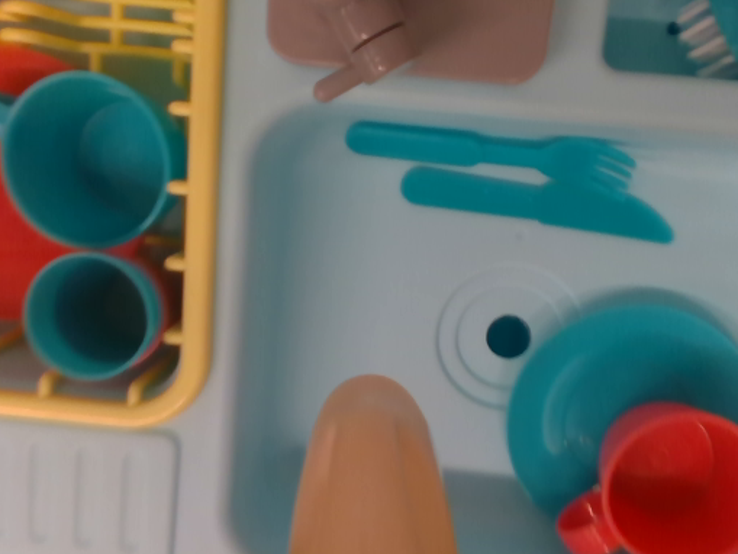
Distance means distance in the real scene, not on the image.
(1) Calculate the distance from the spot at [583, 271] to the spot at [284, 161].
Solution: It comes to 12.5 cm.
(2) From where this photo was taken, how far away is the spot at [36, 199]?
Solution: I'd say 31.0 cm.
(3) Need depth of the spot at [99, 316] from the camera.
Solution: 32.8 cm from the camera.
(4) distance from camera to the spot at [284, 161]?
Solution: That's 32.8 cm.
